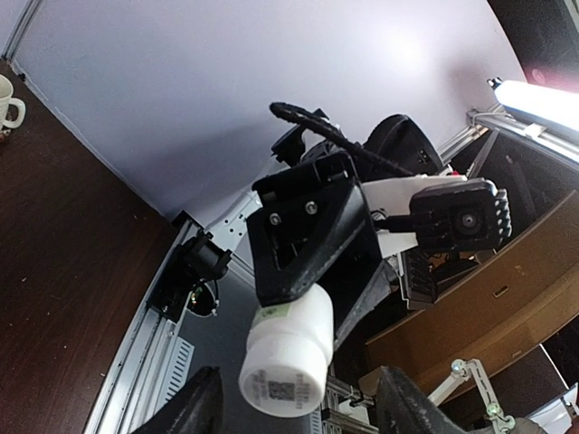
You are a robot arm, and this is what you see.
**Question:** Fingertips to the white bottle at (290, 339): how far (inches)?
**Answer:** Approximately 0.8 in.

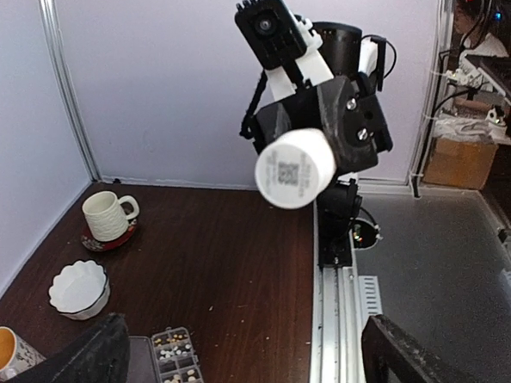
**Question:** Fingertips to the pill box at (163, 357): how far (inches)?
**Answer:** Approximately 16.5 in.

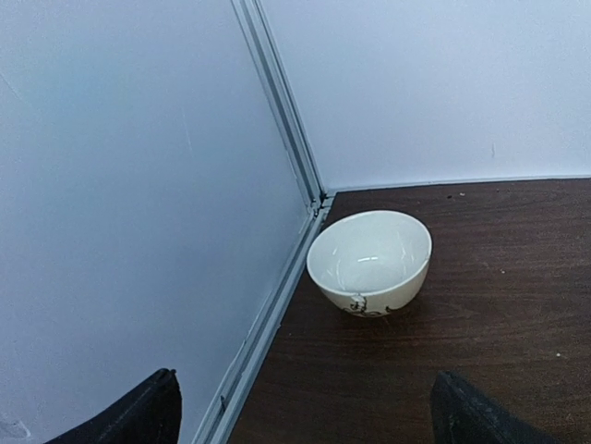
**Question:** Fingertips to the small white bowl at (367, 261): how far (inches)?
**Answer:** Approximately 9.6 in.

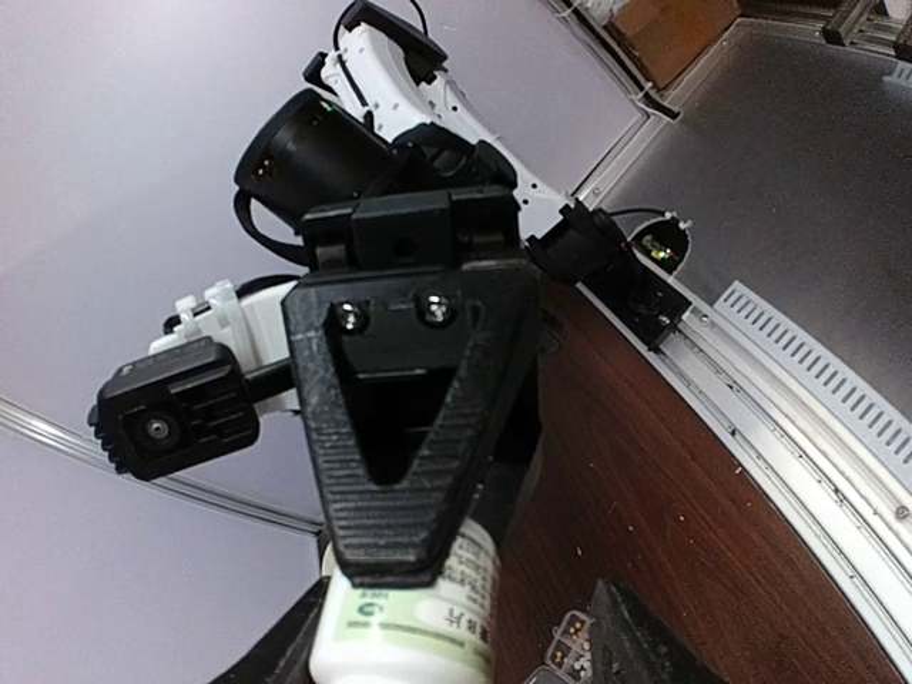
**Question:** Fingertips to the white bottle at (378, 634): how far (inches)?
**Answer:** Approximately 1.6 in.

